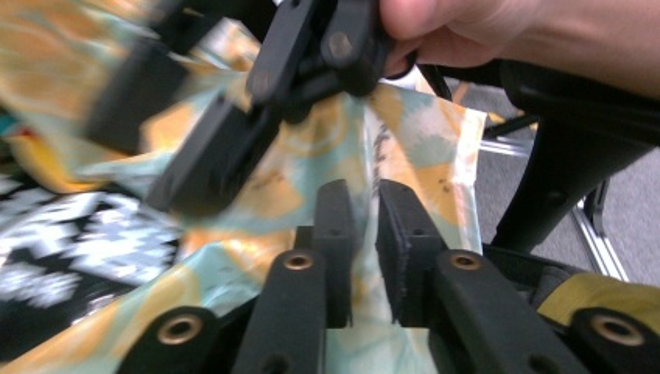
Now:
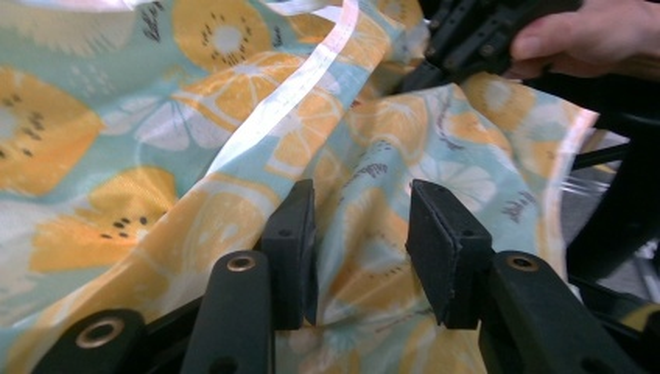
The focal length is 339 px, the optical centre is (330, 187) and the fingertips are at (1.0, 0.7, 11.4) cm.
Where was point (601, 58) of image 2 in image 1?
[492, 33]
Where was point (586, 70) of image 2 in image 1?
[470, 55]
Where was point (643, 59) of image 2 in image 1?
[537, 34]
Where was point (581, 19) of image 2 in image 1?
out of view
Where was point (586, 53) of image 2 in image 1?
[472, 27]
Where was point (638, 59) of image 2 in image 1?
[532, 35]
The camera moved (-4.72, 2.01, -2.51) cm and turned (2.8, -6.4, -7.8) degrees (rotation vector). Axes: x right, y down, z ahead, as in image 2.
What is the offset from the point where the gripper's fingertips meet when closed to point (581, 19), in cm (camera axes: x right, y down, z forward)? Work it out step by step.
In image 1: out of view, so can't triangulate
Depth by eye ~ 20.1 cm
Right of the camera ~ 15.1 cm
Down from the camera ~ -10.1 cm
Offset = (right, down, depth) - fingertips = (15.1, -10.1, 20.1) - (1.0, 0.7, 11.4) = (14.1, -10.8, 8.7) cm
Between the fingers? no
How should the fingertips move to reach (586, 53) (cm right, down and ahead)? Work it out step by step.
In image 1: (472, 27)
Lens distortion: small
With the camera's turn undone = (472, 27) rotated by (-2.8, 6.4, 7.8) degrees = (536, 62)
Shift in x = 536 - 586 = -50 px
Pixels from centre = 536 - 330 = 206 px
Depth = (focal length * move right - pixels from centre * move ahead) / shift = (339 * (-4.72) - 206 * (-2.51)) / (-50) = (-1600.08 - (-517.06)) / (-50) = -1083.02 / (-50) = 21.7 cm
Right of the camera ~ 16.6 cm
Down from the camera ~ -8.6 cm
Offset = (right, down, depth) - fingertips = (16.6, -8.6, 21.7) - (1.0, 0.7, 11.4) = (15.6, -9.3, 10.3) cm
Between the fingers? no
